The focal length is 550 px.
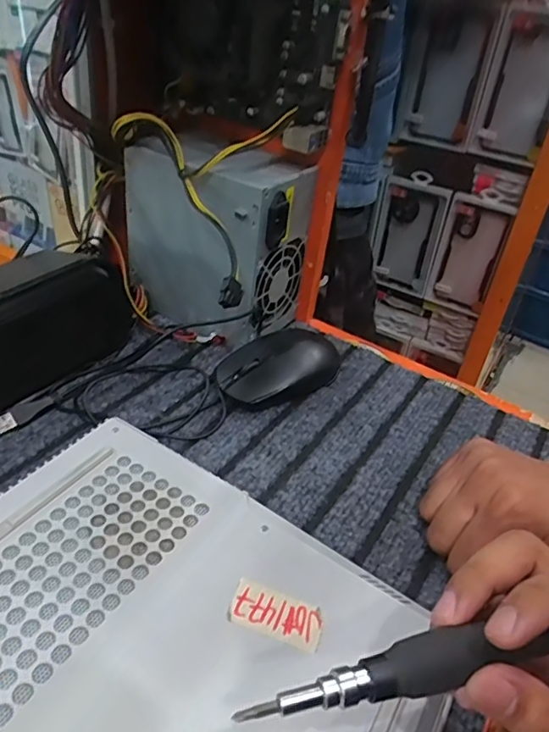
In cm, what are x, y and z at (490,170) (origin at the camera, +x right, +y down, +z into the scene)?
(31.8, -28.8, 81.6)

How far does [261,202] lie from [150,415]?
0.584 feet

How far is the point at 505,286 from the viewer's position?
88.8 cm

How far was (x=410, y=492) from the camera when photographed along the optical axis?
1.262 feet

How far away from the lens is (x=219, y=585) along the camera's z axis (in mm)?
283

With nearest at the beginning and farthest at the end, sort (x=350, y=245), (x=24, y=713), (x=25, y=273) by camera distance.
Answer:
(x=24, y=713), (x=25, y=273), (x=350, y=245)

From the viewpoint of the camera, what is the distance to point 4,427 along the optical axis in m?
0.384

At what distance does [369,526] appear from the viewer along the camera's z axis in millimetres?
357

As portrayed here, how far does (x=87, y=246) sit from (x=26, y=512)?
25.7 centimetres

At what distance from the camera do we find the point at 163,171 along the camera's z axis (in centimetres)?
44.0

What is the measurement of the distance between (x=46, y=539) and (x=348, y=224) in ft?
1.904

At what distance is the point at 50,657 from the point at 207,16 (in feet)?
1.333

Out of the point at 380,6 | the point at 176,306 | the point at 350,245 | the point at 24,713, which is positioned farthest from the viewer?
the point at 350,245

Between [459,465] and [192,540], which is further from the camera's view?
[459,465]

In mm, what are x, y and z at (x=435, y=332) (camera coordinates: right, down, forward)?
(297, -62, 1019)

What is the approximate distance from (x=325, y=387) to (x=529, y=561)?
0.248m

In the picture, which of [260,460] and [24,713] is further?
[260,460]

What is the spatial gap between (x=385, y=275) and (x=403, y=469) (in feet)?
2.121

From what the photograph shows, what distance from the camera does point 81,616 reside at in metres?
0.262

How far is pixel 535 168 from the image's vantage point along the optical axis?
763 millimetres

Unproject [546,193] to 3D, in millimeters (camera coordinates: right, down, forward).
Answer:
(391, -248, 798)

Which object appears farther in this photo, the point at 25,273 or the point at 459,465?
the point at 25,273

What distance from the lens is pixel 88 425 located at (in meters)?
0.397
